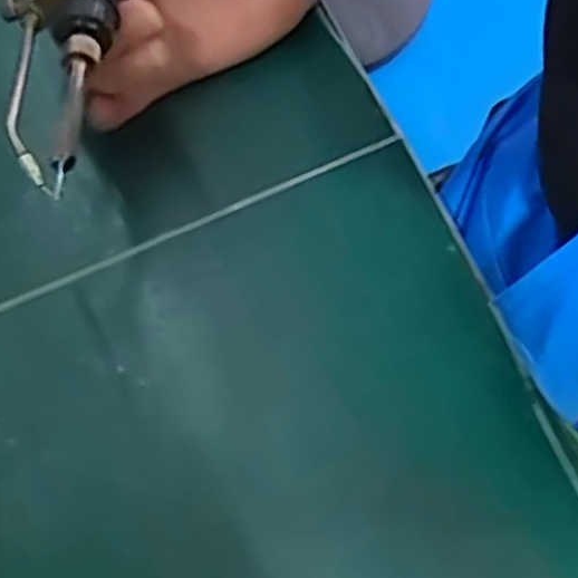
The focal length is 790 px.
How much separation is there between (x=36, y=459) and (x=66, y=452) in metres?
0.01

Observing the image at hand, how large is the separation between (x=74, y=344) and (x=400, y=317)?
0.468 feet

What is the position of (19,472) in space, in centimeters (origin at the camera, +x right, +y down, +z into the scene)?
(-10.9, 7.5, 30.9)

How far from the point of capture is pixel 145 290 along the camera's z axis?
33.8 centimetres

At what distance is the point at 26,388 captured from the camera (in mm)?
319

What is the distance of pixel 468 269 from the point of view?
1.165ft

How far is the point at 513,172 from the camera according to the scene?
0.42 meters

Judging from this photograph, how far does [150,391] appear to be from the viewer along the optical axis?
32.8 cm

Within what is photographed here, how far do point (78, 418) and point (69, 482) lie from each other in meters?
0.03

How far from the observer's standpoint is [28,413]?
0.32 m

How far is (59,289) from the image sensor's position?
0.34m

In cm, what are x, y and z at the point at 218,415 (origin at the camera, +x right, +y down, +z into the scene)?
(-3.1, 5.6, 34.0)

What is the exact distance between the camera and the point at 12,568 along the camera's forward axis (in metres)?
0.30

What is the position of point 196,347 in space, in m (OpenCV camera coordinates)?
(-0.040, 0.026, 0.338)

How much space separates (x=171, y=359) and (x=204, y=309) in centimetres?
2.6

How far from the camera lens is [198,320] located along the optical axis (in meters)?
0.34
